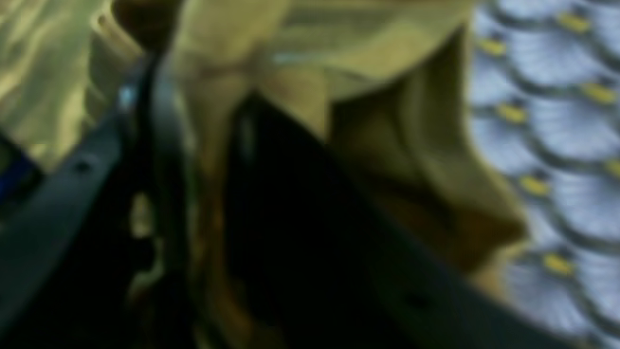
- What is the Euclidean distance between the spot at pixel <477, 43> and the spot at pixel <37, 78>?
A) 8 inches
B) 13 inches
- A
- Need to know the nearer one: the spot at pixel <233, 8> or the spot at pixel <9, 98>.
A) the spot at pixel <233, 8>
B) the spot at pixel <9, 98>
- A
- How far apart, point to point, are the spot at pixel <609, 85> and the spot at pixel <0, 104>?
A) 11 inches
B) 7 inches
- A
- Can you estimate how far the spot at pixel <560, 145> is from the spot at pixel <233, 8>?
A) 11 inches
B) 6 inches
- B
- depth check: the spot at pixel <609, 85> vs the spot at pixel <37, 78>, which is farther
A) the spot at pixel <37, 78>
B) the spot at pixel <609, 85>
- A
